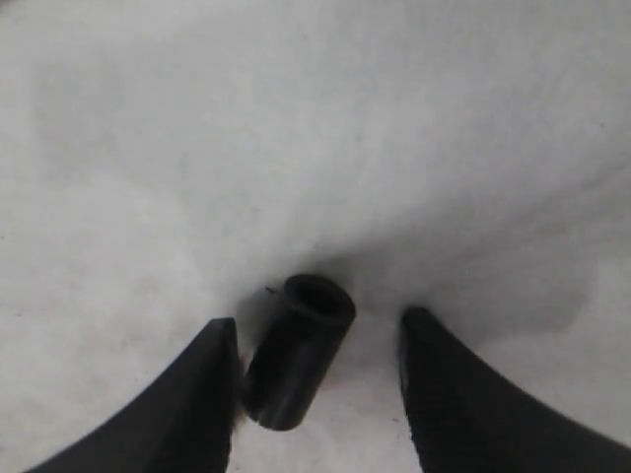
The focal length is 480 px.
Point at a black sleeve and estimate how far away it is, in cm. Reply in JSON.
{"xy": [296, 365], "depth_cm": 11.4}
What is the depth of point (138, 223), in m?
0.128
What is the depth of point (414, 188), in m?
0.116
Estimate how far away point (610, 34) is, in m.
0.102
